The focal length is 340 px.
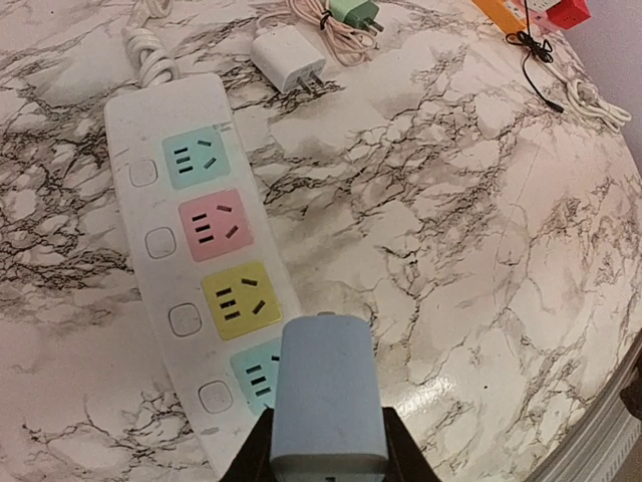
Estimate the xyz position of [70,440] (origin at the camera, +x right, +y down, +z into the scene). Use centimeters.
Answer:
(-15.7, 11.8, 14.3)

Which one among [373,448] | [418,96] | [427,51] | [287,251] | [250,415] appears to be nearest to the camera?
[373,448]

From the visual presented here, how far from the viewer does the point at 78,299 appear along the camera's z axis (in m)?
0.166

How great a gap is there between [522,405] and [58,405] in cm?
34.7

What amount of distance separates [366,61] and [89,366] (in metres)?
0.313

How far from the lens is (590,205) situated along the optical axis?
1.093 ft

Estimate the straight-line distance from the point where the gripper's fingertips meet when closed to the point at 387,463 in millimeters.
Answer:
30

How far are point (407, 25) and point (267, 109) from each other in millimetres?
201

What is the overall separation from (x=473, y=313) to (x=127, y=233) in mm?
240

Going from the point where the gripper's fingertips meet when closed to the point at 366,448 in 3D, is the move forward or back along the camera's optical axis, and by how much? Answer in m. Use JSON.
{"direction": "back", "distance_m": 0.029}

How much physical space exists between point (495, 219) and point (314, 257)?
16.6 centimetres

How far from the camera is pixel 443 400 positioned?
8.62 inches

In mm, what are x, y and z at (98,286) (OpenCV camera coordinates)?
(-137, 23, 172)

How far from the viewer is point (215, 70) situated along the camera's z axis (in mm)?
226

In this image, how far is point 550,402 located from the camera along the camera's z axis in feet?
0.817

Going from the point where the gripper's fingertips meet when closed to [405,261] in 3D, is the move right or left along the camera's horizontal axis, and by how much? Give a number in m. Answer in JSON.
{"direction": "right", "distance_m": 0.054}

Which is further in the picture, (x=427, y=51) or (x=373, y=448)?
(x=427, y=51)

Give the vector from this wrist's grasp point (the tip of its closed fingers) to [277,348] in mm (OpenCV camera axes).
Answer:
(-26, -2, 74)

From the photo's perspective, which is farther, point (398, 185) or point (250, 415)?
point (398, 185)

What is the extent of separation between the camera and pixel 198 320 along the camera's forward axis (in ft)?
0.521

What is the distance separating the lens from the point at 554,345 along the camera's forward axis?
263mm

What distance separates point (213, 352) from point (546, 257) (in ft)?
0.983

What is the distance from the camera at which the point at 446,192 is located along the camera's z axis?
0.260 m

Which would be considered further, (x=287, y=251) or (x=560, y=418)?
(x=560, y=418)

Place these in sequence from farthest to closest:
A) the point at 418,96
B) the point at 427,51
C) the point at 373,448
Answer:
the point at 427,51, the point at 418,96, the point at 373,448

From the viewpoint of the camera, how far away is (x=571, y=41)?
0.470 m

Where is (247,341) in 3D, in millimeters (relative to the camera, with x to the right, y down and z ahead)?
(-40, 47, 163)
